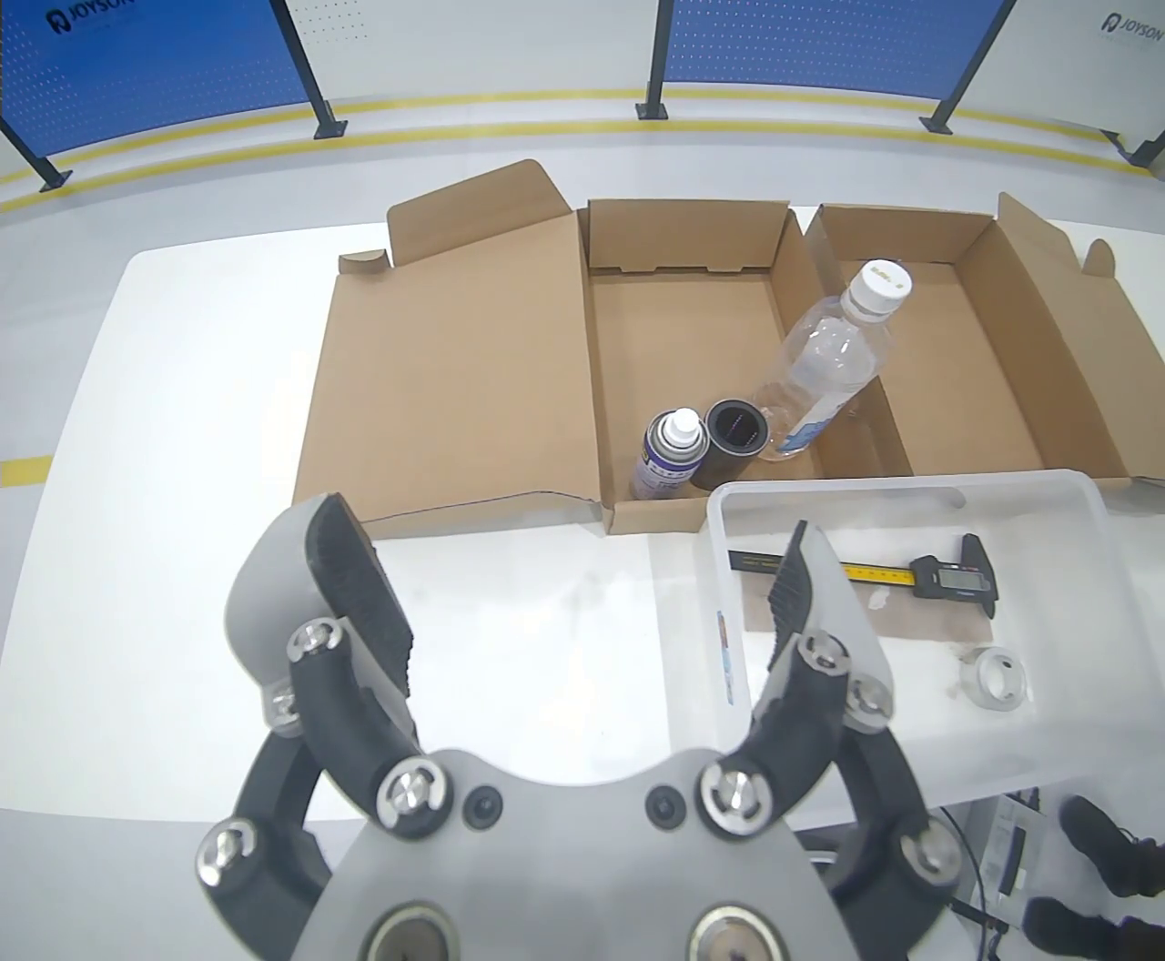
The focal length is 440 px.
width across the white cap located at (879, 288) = 3 centimetres
